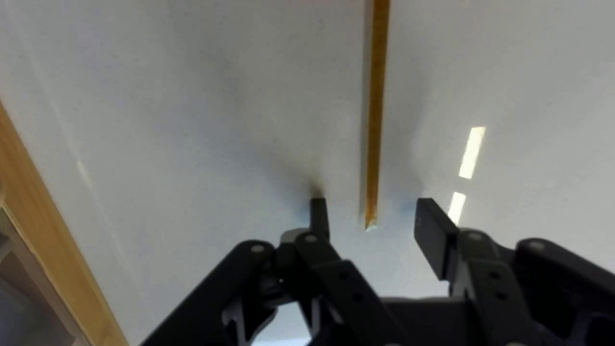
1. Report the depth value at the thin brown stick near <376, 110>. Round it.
14 centimetres.
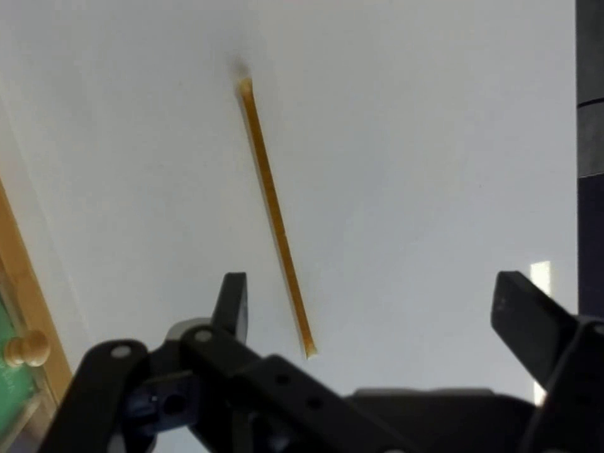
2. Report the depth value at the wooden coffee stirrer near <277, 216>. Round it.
26 centimetres.
